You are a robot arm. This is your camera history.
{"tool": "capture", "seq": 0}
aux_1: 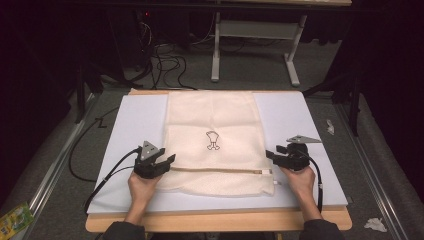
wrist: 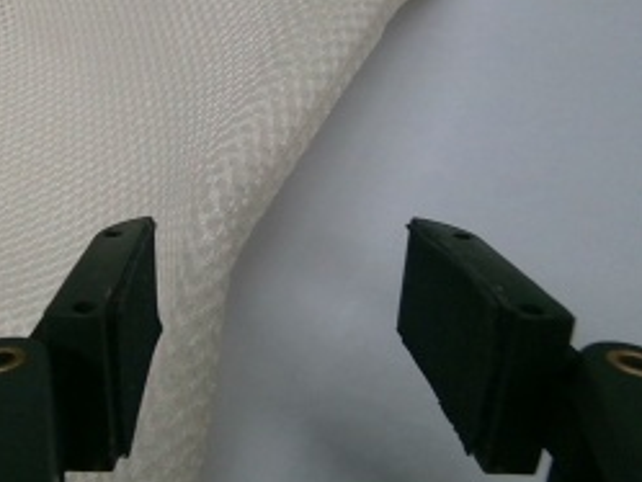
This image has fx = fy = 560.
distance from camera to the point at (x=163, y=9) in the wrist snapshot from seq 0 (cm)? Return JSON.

{"estimate_cm": 19.6}

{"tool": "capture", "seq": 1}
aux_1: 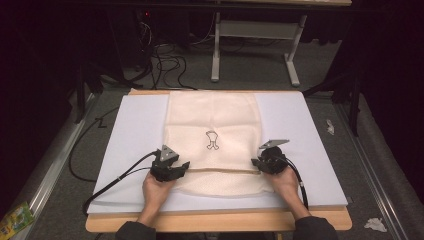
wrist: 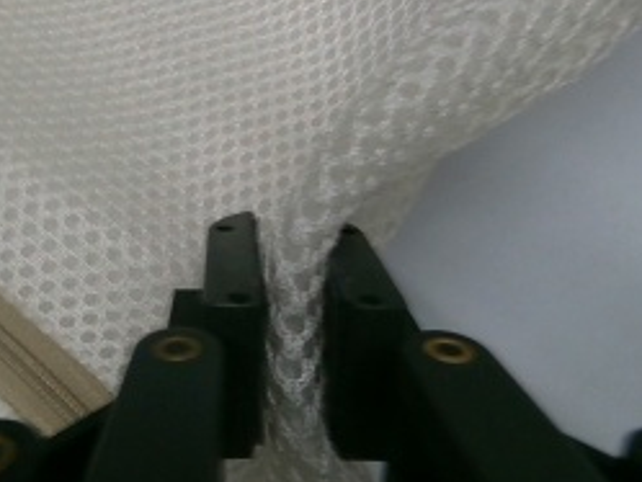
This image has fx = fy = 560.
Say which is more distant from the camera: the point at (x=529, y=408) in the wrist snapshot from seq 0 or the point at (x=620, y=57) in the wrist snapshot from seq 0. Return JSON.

{"estimate": "point at (x=620, y=57) in the wrist snapshot from seq 0"}

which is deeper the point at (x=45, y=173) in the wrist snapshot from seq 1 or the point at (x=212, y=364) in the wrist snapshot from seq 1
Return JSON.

{"estimate": "point at (x=45, y=173) in the wrist snapshot from seq 1"}

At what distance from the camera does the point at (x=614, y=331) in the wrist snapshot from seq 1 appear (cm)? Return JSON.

{"estimate_cm": 14.7}

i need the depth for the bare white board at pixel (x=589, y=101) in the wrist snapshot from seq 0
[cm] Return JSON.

{"estimate_cm": 18.4}

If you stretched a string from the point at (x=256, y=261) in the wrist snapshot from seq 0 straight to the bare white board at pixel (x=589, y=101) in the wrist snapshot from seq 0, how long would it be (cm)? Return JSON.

{"estimate_cm": 11.3}

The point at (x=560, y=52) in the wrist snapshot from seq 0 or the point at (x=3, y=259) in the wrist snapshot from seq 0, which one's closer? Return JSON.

{"estimate": "point at (x=3, y=259) in the wrist snapshot from seq 0"}

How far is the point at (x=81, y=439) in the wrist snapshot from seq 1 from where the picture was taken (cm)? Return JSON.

{"estimate_cm": 6.0}

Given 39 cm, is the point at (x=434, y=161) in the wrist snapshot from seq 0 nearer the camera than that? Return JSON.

{"estimate": true}

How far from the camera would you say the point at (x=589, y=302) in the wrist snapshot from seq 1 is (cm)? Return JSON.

{"estimate_cm": 14.8}

